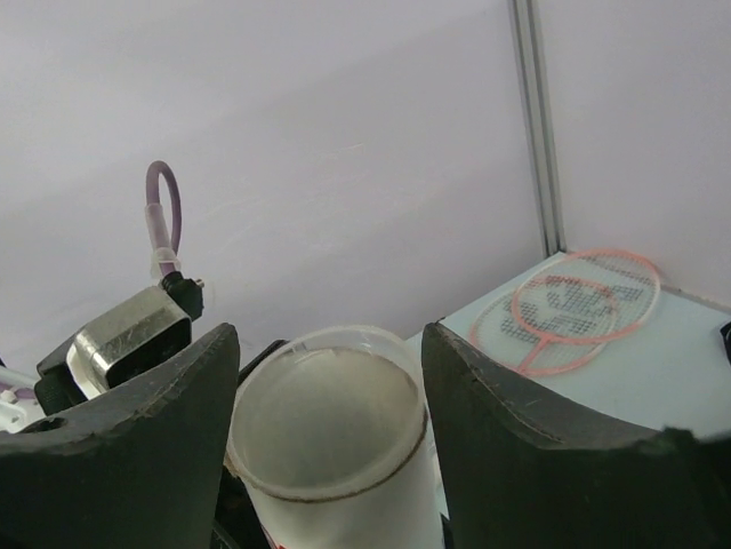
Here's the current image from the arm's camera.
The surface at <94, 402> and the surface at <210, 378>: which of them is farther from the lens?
surface at <210, 378>
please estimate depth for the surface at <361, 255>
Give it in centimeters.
81.2
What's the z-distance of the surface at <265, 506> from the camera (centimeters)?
13.8
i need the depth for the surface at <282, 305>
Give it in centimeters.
78.1
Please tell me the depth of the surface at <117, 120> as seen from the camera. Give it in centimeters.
59.1
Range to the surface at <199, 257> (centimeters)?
69.8
